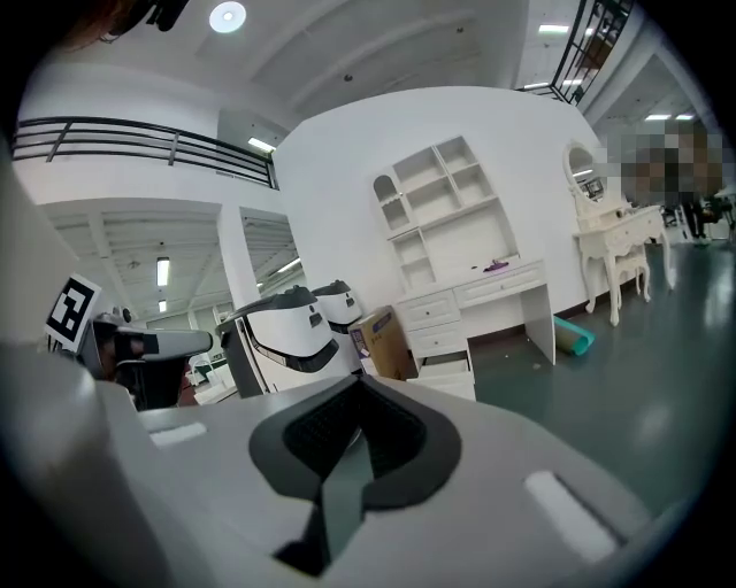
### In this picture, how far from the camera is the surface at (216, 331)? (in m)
0.92

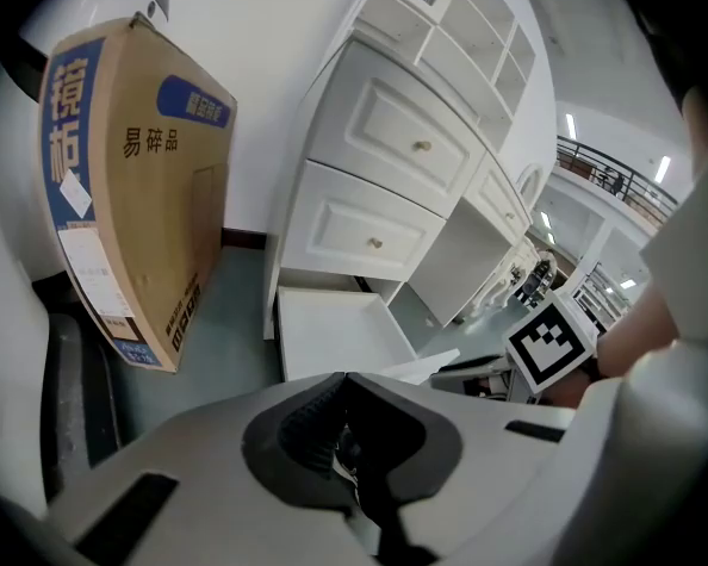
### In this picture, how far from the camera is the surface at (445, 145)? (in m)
0.31

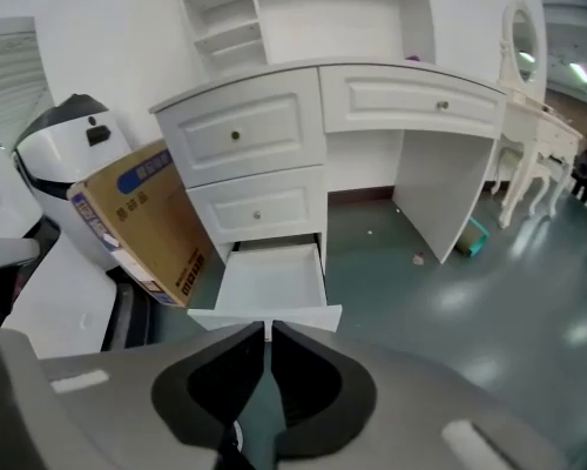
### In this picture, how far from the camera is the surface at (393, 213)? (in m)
1.06

